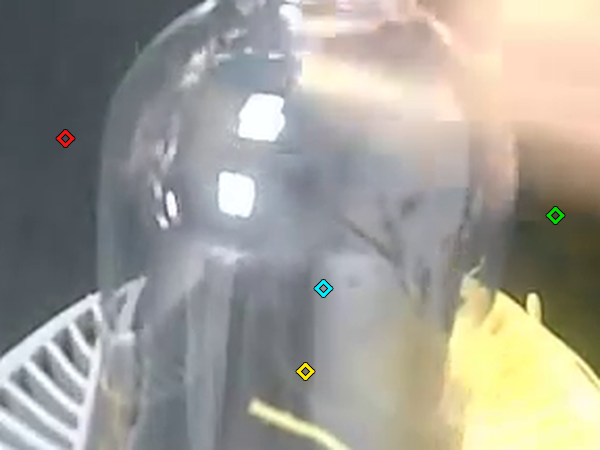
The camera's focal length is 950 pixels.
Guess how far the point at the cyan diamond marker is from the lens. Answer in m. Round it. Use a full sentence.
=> The point at the cyan diamond marker lies at roughly 0.09 m from the camera.
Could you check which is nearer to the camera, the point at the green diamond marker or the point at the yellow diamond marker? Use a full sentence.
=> From the camera's viewpoint, the closer of the point at the green diamond marker and the point at the yellow diamond marker is the point at the yellow diamond marker.
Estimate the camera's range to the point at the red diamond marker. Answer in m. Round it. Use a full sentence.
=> From the look of it, the point at the red diamond marker is 0.23 m from the camera.
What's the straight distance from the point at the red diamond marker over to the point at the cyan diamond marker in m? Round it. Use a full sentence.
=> The estimated distance from the point at the cyan diamond marker to the point at the red diamond marker is 0.15 m.
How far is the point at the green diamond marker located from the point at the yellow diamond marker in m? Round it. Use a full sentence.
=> As the crow flies, the point at the green diamond marker to the point at the yellow diamond marker is 0.13 m.
